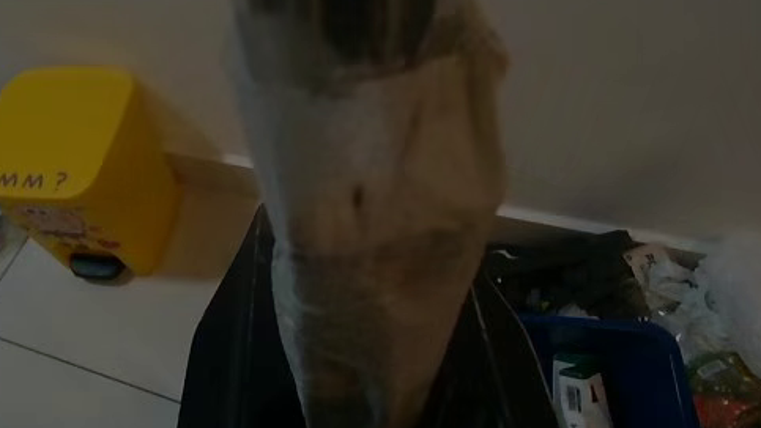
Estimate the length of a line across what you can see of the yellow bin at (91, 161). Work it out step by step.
Actual size ≈ 27.1 cm
Opposite edges: (34, 237), (140, 98)
Size in the image = sqrt((140 - 34)^2 + (237 - 98)^2) = 175 px
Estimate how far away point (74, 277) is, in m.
1.097
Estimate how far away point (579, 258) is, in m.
0.897
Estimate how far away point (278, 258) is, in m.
0.063
